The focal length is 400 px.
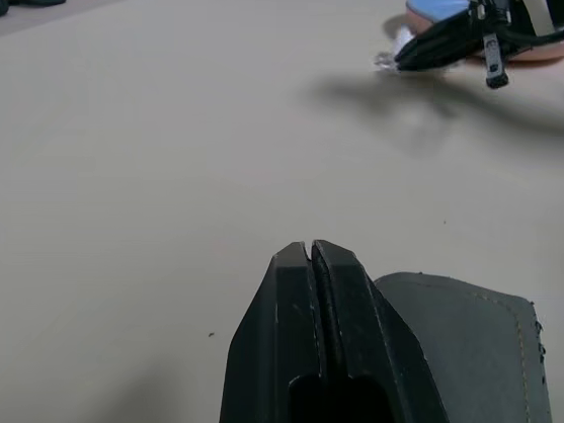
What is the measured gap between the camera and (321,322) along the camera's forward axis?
6.9cm

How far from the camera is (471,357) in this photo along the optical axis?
11.1 cm

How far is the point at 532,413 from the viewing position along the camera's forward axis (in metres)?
0.104

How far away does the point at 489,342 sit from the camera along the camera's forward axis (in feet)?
0.382

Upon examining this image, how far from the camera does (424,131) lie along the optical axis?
283 millimetres

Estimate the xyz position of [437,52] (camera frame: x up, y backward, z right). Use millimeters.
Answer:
(125, -317, 122)

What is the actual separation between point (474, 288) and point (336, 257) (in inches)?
2.99

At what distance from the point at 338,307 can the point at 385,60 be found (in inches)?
13.79

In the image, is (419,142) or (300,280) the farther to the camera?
(419,142)

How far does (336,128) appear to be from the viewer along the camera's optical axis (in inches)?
11.04

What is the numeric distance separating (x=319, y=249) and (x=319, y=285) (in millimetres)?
10

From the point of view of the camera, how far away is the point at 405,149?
26.6 cm

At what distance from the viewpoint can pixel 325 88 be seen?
0.324m

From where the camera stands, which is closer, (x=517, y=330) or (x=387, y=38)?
(x=517, y=330)

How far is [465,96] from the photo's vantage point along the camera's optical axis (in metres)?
0.324

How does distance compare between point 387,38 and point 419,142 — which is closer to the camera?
point 419,142

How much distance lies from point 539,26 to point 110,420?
31.9cm

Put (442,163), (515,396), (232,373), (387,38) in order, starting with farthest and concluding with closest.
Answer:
(387,38), (442,163), (515,396), (232,373)

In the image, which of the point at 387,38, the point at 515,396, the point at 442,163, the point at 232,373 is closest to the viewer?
the point at 232,373

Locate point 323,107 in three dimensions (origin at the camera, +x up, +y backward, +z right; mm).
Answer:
(78, -302, 31)

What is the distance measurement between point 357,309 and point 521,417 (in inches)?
2.82

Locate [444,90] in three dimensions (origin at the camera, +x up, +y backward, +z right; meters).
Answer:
(0.099, -0.331, 0.132)

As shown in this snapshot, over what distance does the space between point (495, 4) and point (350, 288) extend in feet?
0.863
